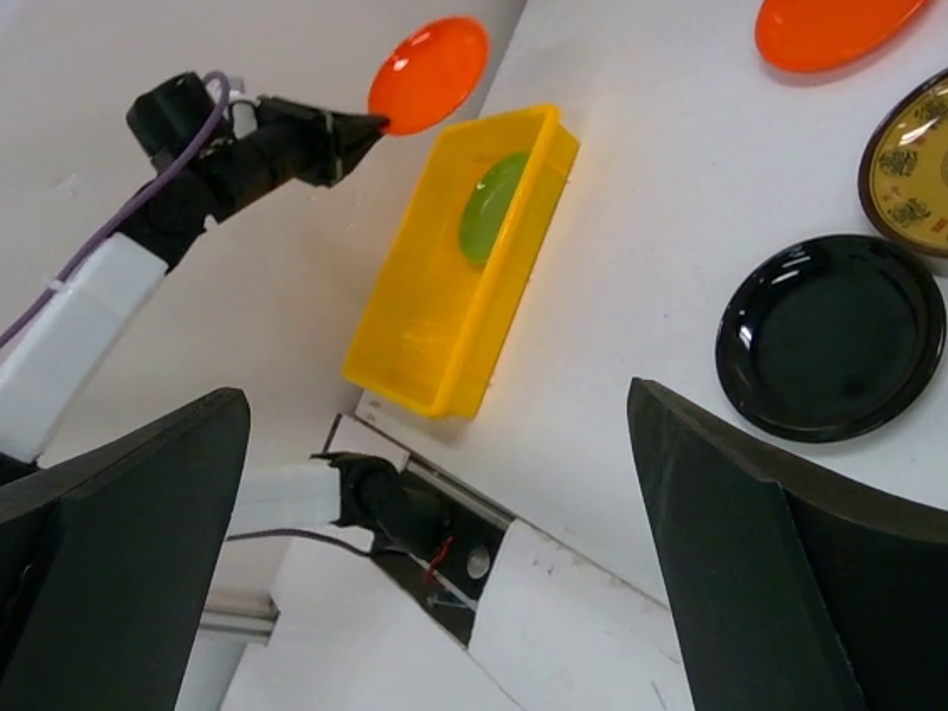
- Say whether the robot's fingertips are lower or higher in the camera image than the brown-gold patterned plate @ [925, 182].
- Lower.
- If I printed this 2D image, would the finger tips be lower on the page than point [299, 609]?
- No.
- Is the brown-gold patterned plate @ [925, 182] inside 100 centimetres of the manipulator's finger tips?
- Yes.
